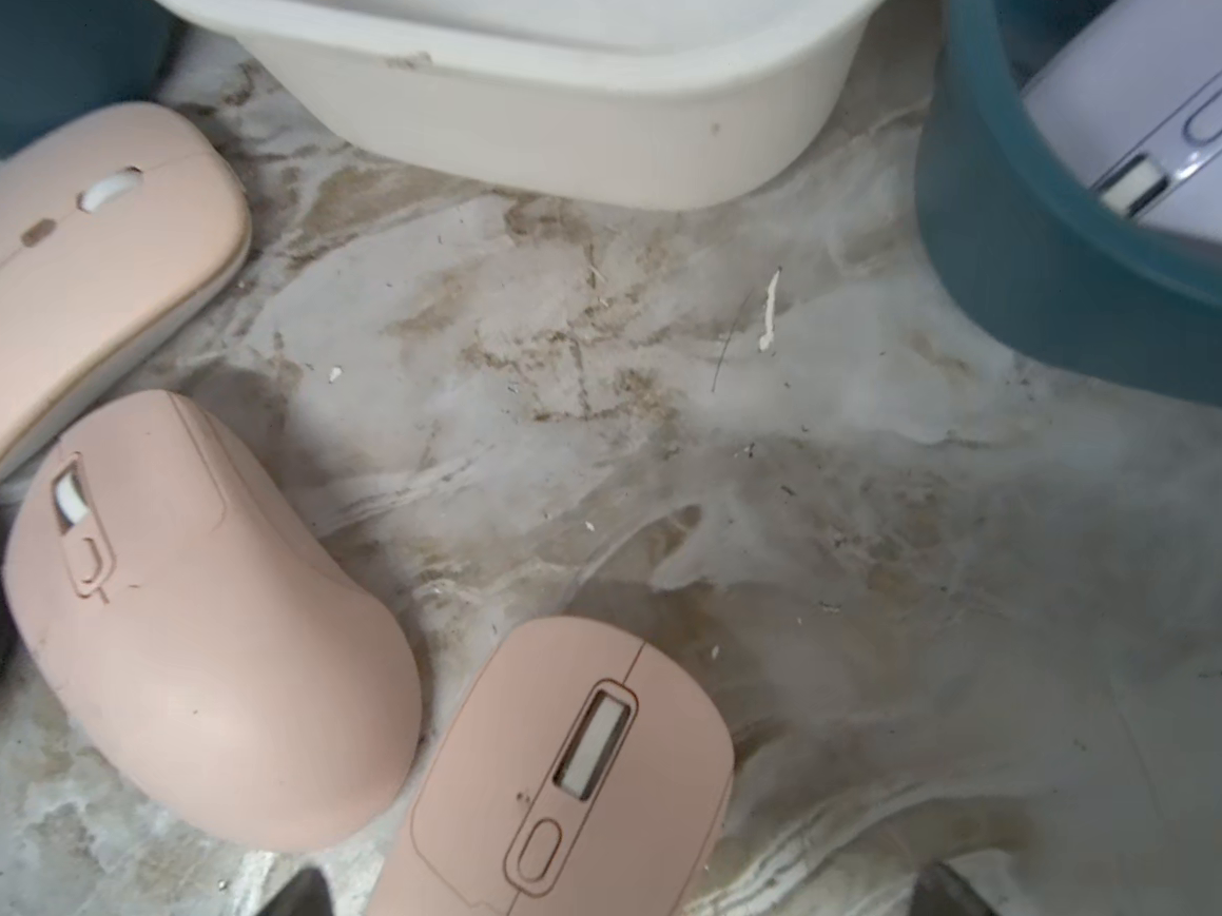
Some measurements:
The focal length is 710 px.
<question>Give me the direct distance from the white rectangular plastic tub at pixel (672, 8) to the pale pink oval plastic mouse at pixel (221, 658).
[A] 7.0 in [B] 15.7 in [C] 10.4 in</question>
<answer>[A] 7.0 in</answer>
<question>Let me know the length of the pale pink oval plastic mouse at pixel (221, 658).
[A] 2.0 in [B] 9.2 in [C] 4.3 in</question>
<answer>[C] 4.3 in</answer>
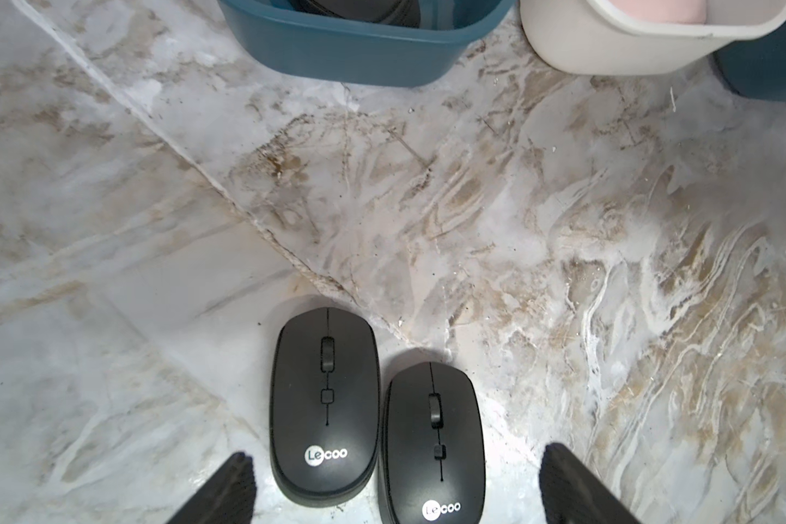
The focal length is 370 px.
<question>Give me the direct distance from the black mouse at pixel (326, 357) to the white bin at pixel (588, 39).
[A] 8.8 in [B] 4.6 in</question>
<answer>[A] 8.8 in</answer>
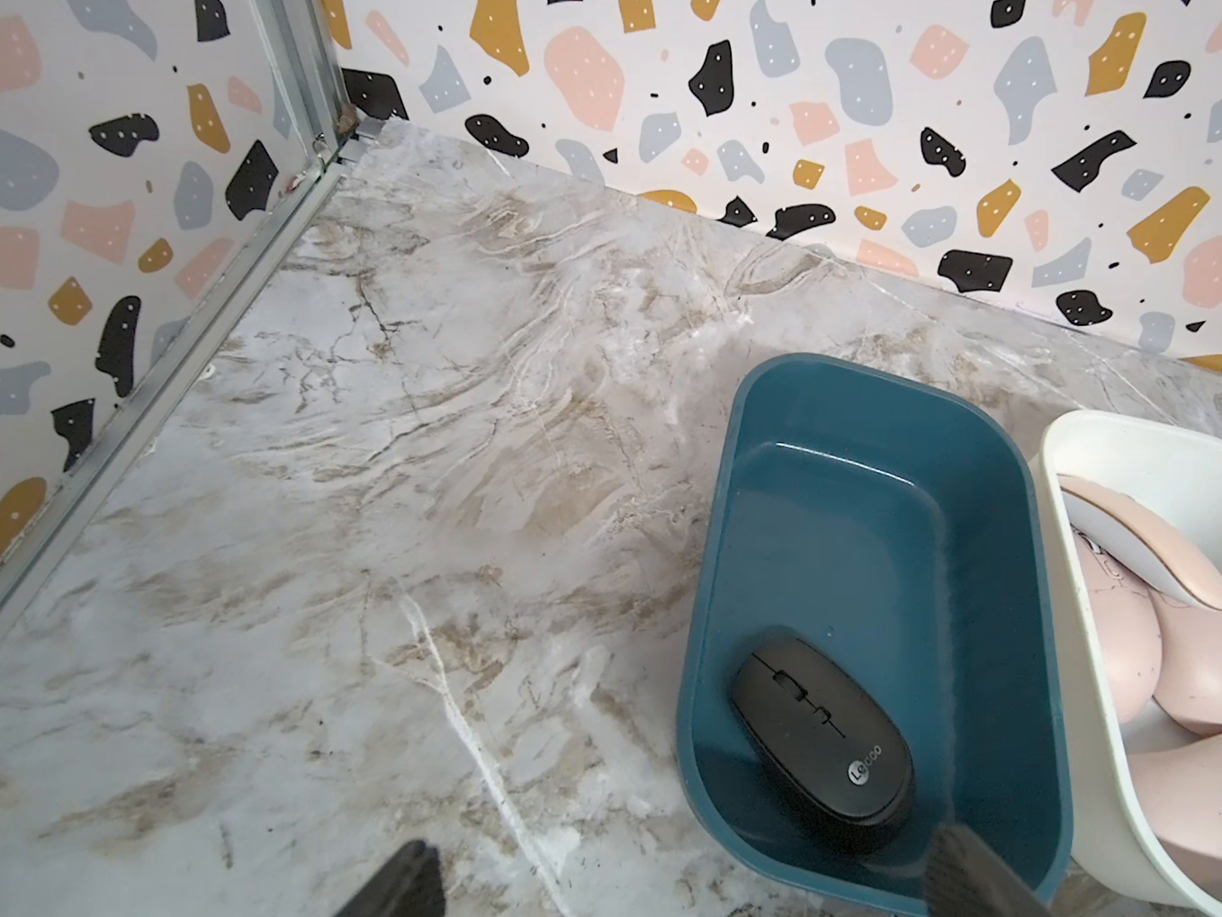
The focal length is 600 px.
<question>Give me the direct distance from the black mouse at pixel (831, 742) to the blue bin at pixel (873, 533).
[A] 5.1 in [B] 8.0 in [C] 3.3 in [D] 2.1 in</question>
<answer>[A] 5.1 in</answer>
